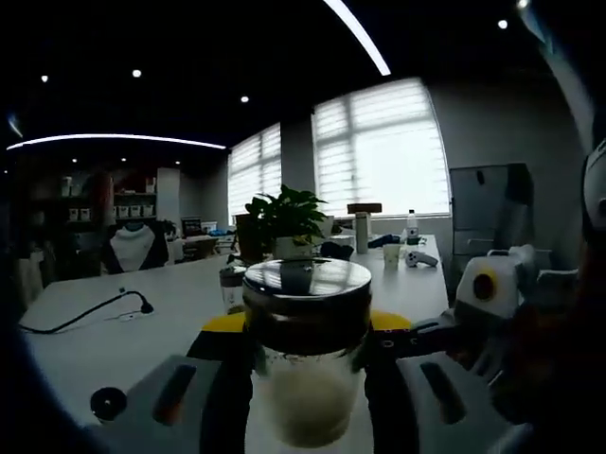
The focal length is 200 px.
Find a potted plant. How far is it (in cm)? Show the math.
Location: (287, 219)
Edges: (256, 235), (319, 211)
Apparent size = √((319 - 256)² + (235 - 211)²) = 67 px
Actual size ≈ 32.1 cm
Depth = focal length · actual size / apparent size = 200 · 32.1 / 67 = 95.8 cm
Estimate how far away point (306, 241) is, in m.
0.91
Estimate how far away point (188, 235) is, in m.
2.71
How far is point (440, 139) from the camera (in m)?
1.65
